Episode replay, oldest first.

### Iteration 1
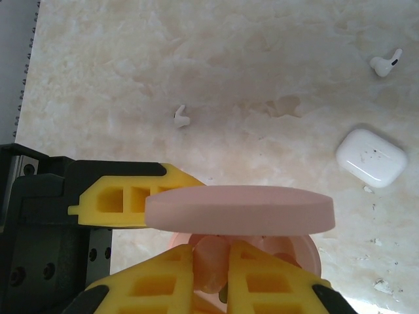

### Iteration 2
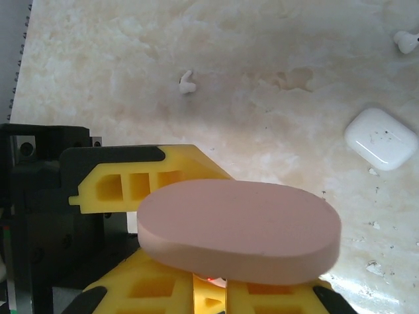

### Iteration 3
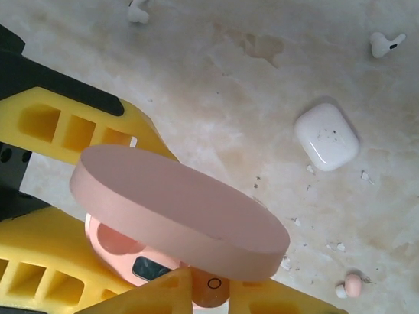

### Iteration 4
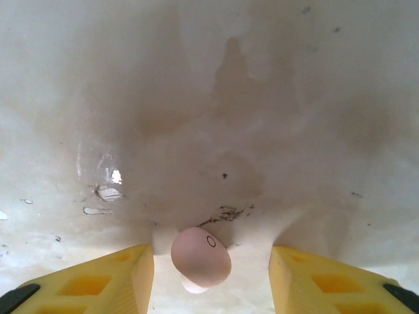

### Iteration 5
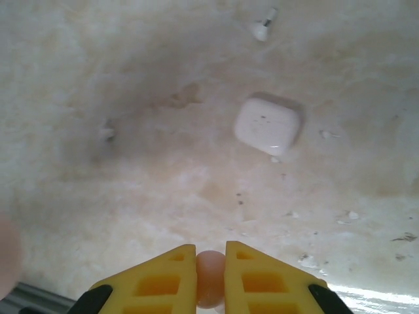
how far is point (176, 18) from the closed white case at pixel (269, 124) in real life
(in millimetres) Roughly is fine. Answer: 192 millimeters
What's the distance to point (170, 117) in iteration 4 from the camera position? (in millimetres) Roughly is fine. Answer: 70 millimeters
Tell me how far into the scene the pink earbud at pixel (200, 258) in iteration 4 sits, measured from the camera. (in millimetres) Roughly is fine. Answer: 80 millimeters
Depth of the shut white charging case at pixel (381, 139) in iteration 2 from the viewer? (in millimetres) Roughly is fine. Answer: 243 millimeters
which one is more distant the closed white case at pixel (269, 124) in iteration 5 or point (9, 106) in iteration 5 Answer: point (9, 106) in iteration 5
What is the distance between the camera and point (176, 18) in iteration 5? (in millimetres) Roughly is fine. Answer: 317 millimeters
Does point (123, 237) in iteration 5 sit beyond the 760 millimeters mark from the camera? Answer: no
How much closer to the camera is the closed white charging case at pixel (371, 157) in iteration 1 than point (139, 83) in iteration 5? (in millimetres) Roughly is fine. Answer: 92 millimeters
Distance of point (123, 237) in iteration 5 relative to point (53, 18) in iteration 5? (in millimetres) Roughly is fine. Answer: 407 millimeters
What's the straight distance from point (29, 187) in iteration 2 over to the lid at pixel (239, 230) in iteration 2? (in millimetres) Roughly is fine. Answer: 82 millimeters
